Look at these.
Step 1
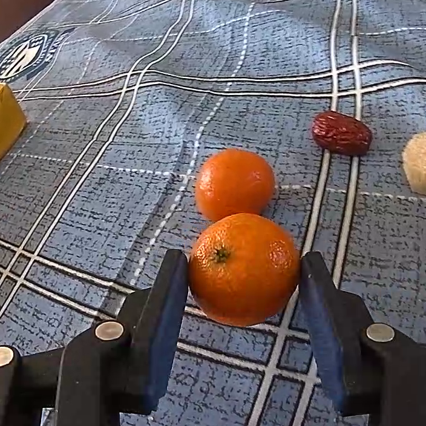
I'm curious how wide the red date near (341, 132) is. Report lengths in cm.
2

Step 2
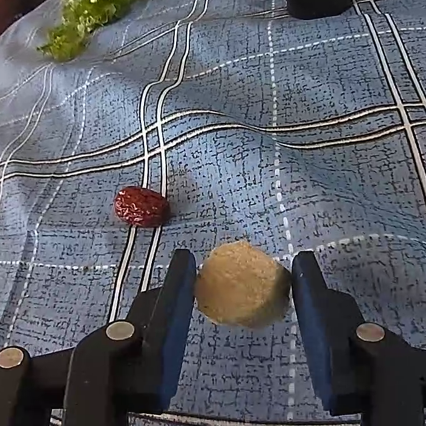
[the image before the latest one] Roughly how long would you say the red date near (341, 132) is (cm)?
3

